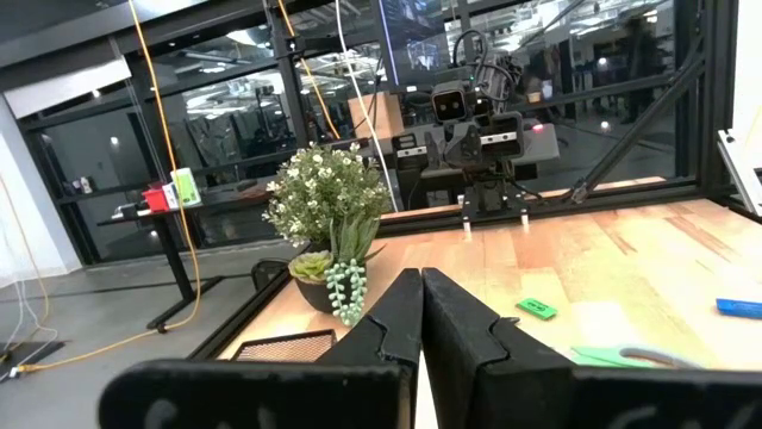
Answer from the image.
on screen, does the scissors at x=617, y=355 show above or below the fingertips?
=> The scissors at x=617, y=355 appears below the fingertips in the picture.
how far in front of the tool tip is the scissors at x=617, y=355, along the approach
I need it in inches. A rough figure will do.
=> Roughly 7 in.
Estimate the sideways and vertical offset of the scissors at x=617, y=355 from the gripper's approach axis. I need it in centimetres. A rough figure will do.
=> Move 19 cm right and 17 cm down.
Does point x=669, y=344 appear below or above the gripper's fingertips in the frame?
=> In the frame, point x=669, y=344 is below the gripper's fingertips.
